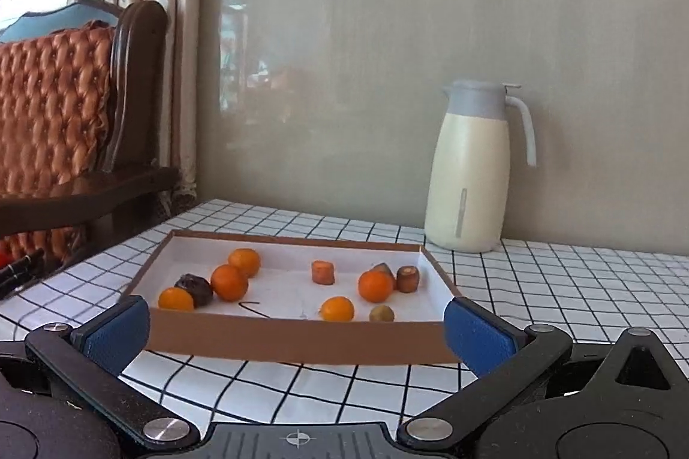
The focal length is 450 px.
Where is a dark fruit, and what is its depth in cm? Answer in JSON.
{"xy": [200, 290], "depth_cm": 45.9}
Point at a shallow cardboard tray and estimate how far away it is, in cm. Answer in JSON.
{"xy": [273, 326], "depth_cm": 37.1}
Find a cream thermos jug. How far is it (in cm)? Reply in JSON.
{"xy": [470, 163], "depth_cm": 65.4}
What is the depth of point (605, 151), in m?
0.698
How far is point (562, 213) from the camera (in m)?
0.744
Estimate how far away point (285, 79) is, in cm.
86.3
